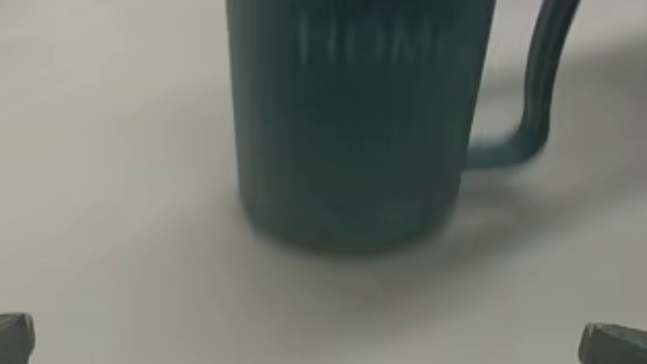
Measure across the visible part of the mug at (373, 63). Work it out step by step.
Actual size ≈ 9.7 cm
Edges: (232, 74), (560, 50)
Size in pixels = √((560 − 232)² + (74 − 50)²) = 329 px
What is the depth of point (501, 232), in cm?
25.6
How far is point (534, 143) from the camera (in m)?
0.255
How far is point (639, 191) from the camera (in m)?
0.275
